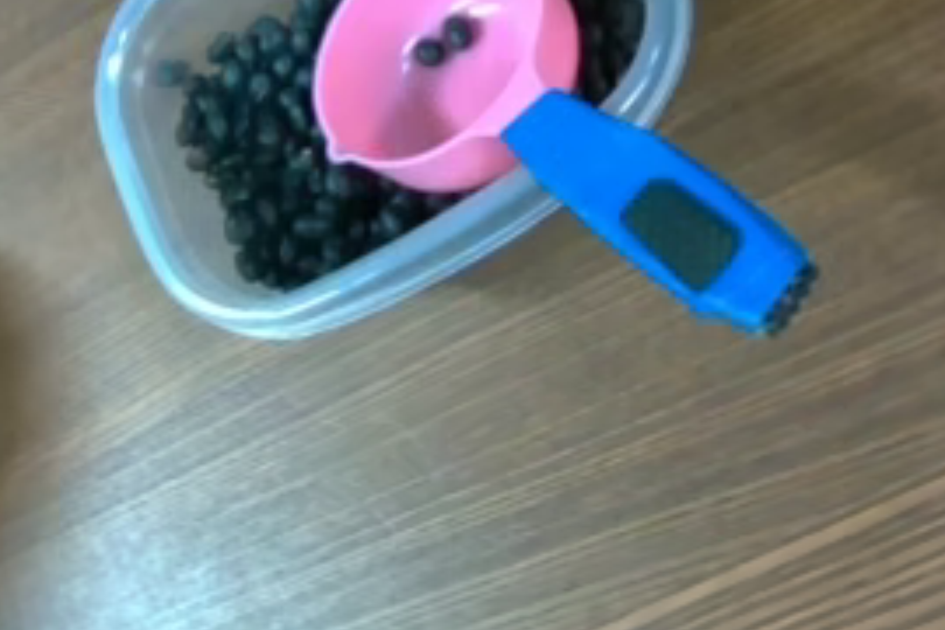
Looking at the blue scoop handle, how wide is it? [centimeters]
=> 2.5 centimeters
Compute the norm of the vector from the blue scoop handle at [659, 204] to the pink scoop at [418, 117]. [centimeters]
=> 10.8 centimeters
